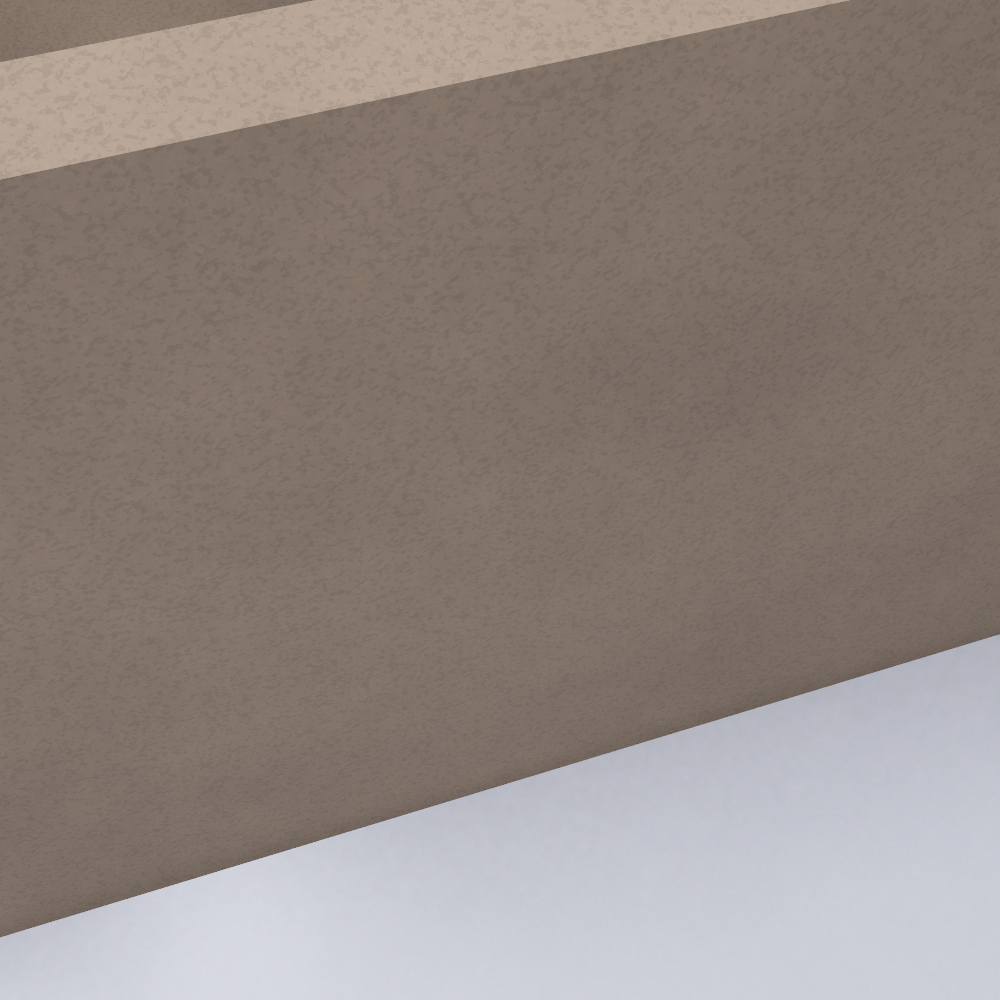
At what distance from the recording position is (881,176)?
0.177 metres

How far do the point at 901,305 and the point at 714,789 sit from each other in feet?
0.391

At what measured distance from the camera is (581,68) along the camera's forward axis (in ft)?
0.487

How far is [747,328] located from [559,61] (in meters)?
0.056

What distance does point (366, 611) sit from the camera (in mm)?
221

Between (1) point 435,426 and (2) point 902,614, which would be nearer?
(1) point 435,426

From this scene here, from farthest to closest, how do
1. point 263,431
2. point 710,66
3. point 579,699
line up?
point 579,699 → point 263,431 → point 710,66

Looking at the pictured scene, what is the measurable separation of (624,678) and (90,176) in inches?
5.97

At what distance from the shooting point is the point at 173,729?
231 mm

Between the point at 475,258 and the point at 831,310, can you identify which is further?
the point at 831,310

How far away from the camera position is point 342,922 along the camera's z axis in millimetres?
277

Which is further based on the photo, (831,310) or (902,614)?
(902,614)

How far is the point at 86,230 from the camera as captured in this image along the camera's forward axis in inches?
5.70

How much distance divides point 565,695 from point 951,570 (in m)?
0.069

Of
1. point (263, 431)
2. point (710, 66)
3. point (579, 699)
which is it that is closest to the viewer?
point (710, 66)

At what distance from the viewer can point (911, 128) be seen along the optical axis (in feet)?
0.563

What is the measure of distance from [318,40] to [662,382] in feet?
0.221

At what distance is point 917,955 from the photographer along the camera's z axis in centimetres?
27.8

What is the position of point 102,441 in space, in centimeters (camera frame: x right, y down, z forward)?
(-4.1, -0.6, 17.1)

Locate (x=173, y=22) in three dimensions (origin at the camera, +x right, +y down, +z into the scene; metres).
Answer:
(-0.077, -0.112, 0.386)

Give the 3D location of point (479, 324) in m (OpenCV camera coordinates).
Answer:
(-0.002, -0.019, 0.175)

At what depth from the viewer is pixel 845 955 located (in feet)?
0.909

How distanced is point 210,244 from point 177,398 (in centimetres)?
2.3
